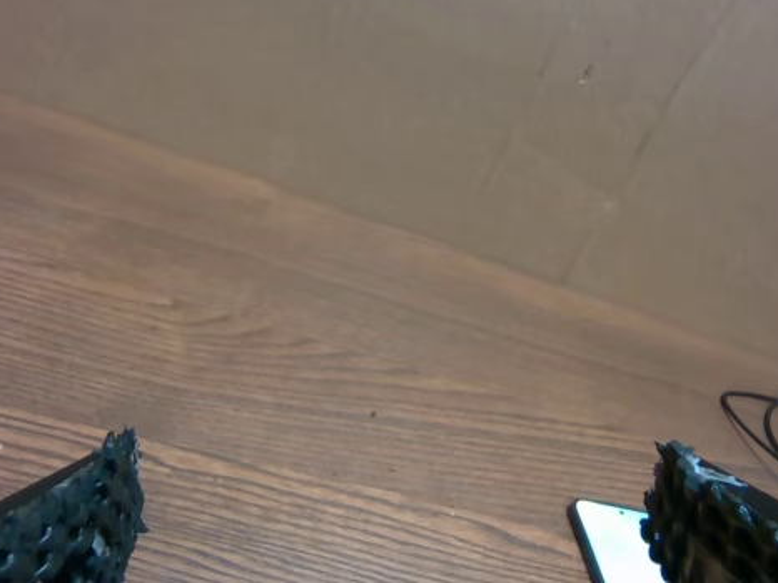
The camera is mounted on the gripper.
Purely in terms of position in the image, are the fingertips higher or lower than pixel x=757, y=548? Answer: higher
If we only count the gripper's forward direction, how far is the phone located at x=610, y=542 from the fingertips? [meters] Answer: 0.157
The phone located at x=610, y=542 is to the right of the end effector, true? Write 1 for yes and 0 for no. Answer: 1
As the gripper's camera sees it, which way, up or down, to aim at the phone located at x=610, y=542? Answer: down
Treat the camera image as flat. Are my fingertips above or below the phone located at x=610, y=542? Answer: above
